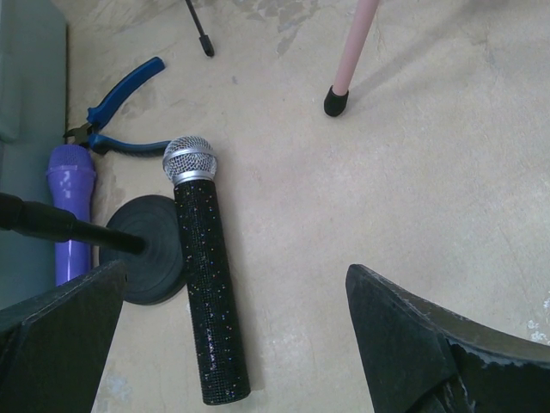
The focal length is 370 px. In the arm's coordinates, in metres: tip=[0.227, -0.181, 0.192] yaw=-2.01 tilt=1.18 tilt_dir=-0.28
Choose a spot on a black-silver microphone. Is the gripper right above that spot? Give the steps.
Black-silver microphone: pixel (189, 158)
Spot straight below the gripper: (320, 299)
Error right in the image ≈ -0.101 m
Error up in the image ≈ 0.121 m
Image right, in the arm's axes = (cos(yaw), sin(yaw)) = (cos(-2.01), sin(-2.01)) = (-0.425, -0.905)
Image up, in the arm's axes = (-sin(yaw), cos(yaw)) = (0.905, -0.425)
Move = error right · image right + error up · image up = -0.101 · (-0.425, -0.905) + 0.121 · (0.905, -0.425) = (0.152, 0.040) m
Goal = tip + move = (0.227, -0.181) + (0.152, 0.040) = (0.379, -0.141) m
Length of the move = √(0.152² + 0.040²) = 0.157 m
Lined up (within 0.02 m)? 0.157 ≥ 0.02, so no
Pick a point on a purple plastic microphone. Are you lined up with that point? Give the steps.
Purple plastic microphone: pixel (70, 172)
Spot straight below the gripper: (320, 299)
Error right in the image ≈ -0.243 m
Error up in the image ≈ 0.130 m
Image right, in the arm's axes = (cos(yaw), sin(yaw)) = (cos(-2.01), sin(-2.01)) = (-0.425, -0.905)
Image up, in the arm's axes = (-sin(yaw), cos(yaw)) = (0.905, -0.425)
Move = error right · image right + error up · image up = -0.243 · (-0.425, -0.905) + 0.130 · (0.905, -0.425) = (0.221, 0.165) m
Goal = tip + move = (0.227, -0.181) + (0.221, 0.165) = (0.448, -0.016) m
Length of the move = √(0.221² + 0.165²) = 0.276 m
Lined up (within 0.02 m)? 0.276 ≥ 0.02, so no
